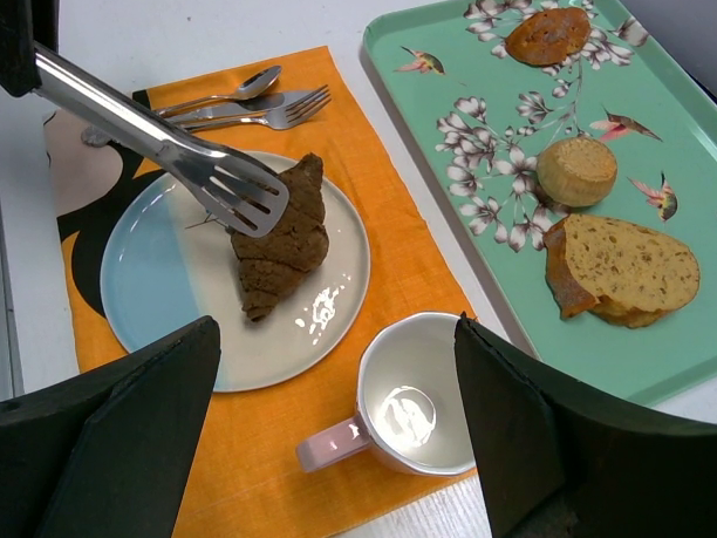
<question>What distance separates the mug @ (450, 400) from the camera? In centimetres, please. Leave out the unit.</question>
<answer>31.1</answer>
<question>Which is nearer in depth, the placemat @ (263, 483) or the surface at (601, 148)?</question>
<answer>placemat @ (263, 483)</answer>
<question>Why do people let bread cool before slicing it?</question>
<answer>Cooling lets the crumb set, so the bread slices cleanly instead of turning gummy.</answer>
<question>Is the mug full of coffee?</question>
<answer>No, the mug is empty.</answer>
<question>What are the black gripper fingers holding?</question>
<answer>There is nothing held between the black gripper fingers.</answer>
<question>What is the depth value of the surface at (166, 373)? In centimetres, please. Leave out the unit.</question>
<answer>10.6</answer>
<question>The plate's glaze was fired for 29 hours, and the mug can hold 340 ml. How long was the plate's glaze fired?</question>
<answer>29 hours</answer>
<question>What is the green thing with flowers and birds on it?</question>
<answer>A serving tray</answer>
